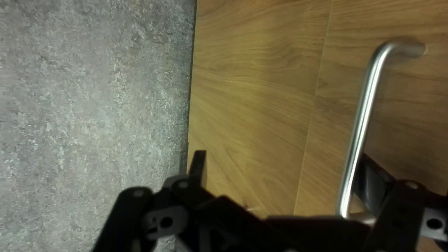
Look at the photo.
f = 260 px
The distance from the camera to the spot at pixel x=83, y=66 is 74.4 centimeters.
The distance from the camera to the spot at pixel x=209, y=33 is 59.1 centimeters.
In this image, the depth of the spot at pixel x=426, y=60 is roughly 15.6 centimeters.
